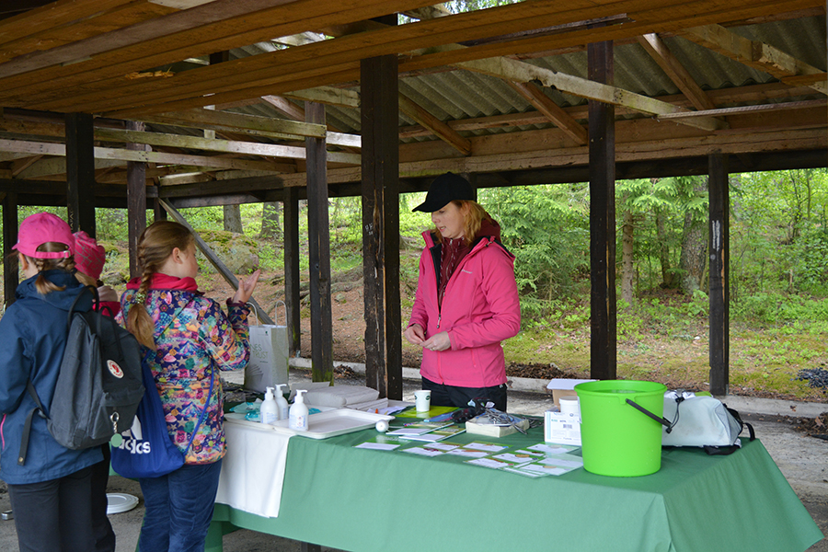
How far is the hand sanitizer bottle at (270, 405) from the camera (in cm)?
318.9
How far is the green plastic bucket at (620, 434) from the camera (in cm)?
225.8
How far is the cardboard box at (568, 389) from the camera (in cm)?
296.5
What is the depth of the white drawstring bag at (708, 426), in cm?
259.8
